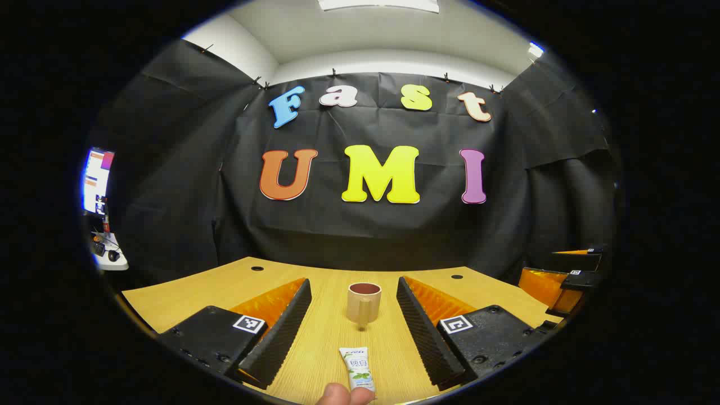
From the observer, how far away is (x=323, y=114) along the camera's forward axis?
791mm

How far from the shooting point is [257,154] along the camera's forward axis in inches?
30.60

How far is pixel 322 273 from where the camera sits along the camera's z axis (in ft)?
2.043

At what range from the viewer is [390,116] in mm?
790

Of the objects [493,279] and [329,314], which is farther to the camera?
[493,279]

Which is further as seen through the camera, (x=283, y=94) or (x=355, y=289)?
(x=283, y=94)

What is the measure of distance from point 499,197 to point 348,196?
74.6cm

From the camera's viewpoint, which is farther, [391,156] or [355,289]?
[391,156]

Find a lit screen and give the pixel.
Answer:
(97, 180)

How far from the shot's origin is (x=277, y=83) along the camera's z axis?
0.799 meters

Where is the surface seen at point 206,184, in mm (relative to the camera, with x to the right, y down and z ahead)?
(-717, -124, 619)

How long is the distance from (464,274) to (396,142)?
730 mm

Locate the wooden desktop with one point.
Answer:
(185,292)

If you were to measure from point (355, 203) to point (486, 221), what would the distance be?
65.0cm

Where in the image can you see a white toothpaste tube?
(357,368)

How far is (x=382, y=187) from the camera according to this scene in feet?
2.520

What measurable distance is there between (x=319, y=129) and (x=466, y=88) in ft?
3.305

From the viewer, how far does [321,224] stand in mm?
740

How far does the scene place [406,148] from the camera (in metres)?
0.781

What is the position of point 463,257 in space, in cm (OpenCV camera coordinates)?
(50.9, 27.9, 73.6)

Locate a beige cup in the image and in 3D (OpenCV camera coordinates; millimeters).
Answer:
[364,302], at (11, 203, 295)
